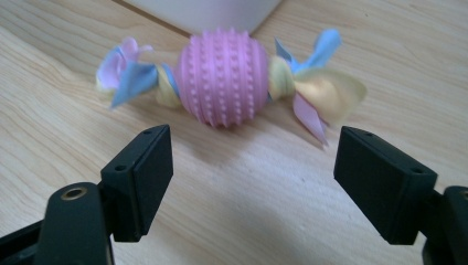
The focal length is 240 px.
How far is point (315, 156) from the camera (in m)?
0.157
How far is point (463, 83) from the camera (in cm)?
19.3
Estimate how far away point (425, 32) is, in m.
0.218
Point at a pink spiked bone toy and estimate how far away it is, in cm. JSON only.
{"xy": [224, 80], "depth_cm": 12.1}
